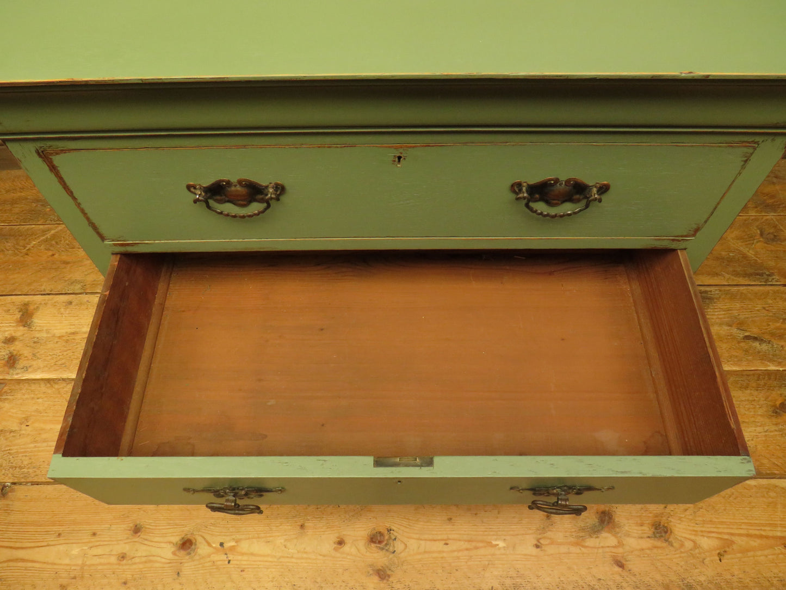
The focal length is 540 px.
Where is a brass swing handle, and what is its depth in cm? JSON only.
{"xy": [558, 194], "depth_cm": 67.7}
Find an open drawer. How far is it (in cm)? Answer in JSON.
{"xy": [398, 382], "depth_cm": 79.3}
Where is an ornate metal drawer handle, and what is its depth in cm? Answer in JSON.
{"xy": [561, 499], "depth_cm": 61.4}
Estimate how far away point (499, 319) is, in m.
0.846
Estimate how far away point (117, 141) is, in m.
0.630
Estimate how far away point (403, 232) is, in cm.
74.0
